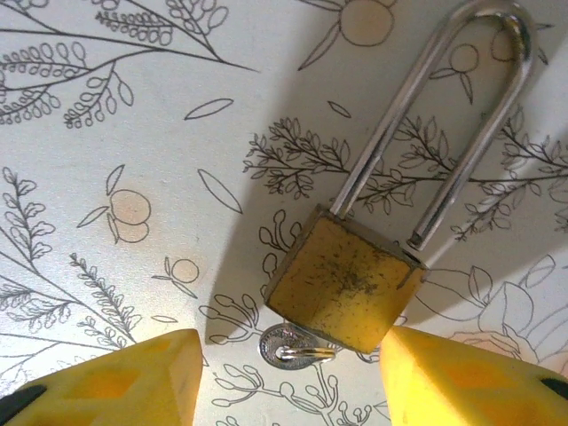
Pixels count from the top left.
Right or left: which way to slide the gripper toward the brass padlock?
Right!
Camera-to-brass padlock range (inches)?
3.1 in.
